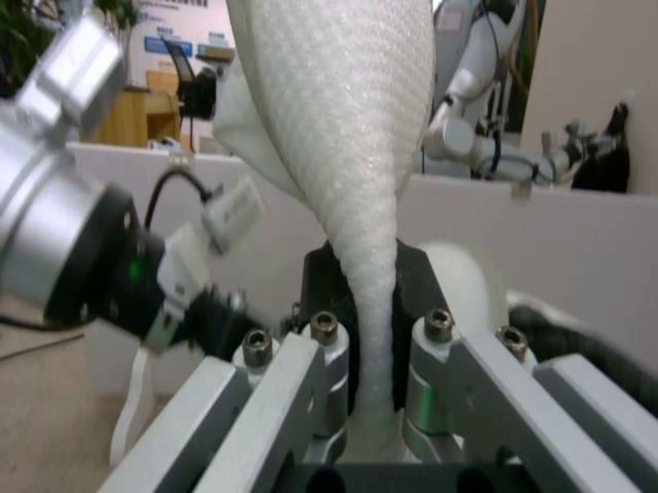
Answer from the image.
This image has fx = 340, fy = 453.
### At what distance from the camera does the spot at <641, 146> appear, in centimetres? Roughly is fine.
125 cm

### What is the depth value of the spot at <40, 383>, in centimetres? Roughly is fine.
76 cm

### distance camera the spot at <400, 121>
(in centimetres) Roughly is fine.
11 cm

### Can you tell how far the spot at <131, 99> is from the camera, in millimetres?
1964 mm

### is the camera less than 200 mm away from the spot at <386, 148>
yes

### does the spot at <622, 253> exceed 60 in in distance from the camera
no

